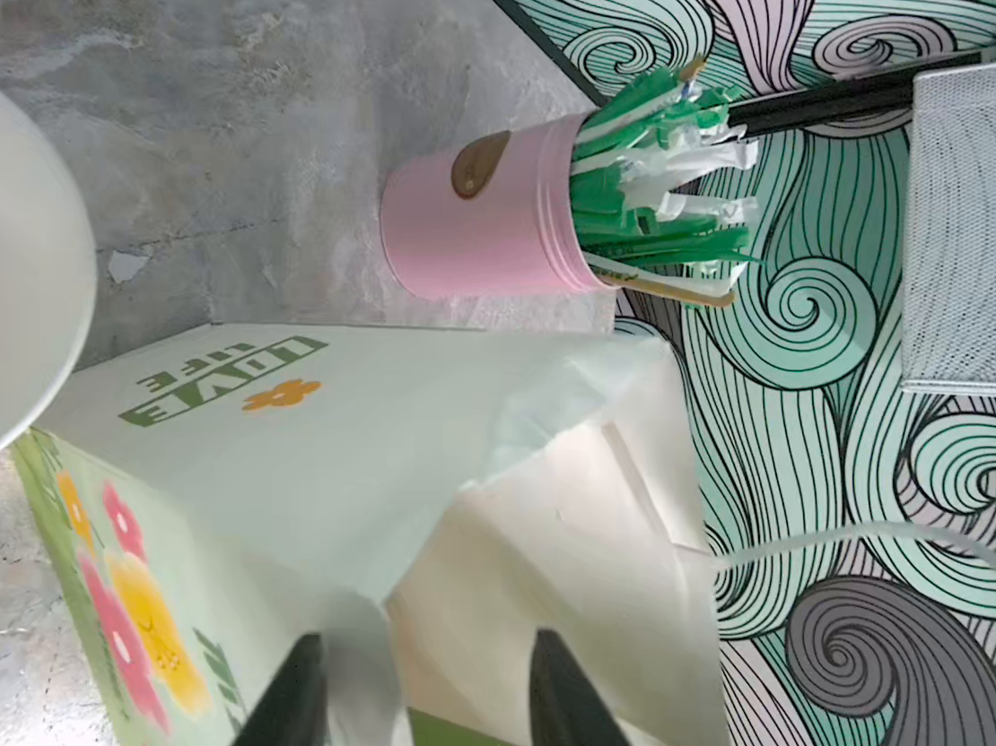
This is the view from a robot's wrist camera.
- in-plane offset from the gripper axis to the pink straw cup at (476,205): right by 34 millimetres, then down by 28 millimetres
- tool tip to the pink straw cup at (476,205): 315 millimetres
